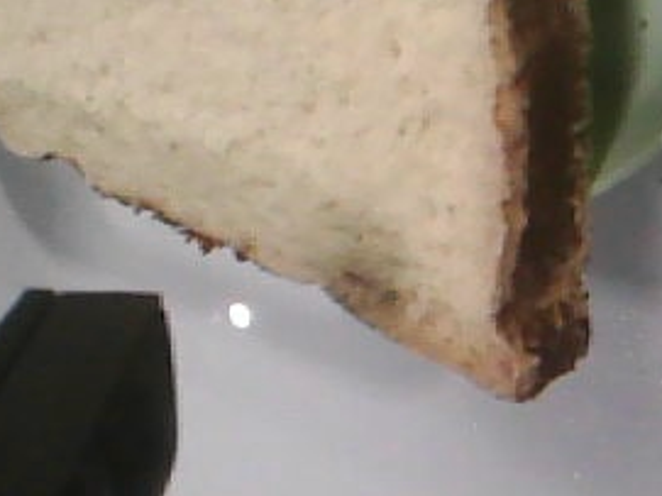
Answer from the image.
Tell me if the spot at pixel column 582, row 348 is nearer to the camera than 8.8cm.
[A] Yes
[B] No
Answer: [B]
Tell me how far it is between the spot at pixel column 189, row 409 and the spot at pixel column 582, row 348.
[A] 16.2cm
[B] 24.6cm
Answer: [A]
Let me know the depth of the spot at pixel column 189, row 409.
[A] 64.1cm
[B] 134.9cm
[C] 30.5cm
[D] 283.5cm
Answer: [C]
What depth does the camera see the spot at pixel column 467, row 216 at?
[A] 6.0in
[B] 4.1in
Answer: [A]
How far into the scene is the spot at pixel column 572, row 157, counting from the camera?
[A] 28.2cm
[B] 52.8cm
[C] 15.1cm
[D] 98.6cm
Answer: [C]
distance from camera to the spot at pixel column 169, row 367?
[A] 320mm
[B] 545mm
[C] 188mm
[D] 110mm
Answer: [D]
